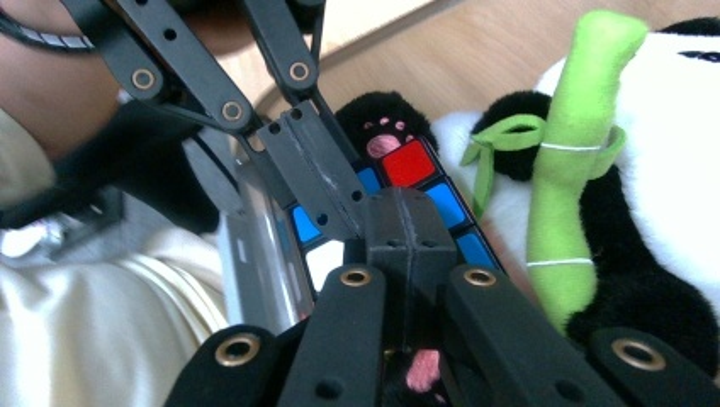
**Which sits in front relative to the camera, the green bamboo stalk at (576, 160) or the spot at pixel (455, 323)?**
the spot at pixel (455, 323)

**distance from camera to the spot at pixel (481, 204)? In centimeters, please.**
13.7 cm

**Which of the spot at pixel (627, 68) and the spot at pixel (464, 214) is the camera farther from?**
the spot at pixel (627, 68)

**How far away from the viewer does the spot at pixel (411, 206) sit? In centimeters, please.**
9.3 cm

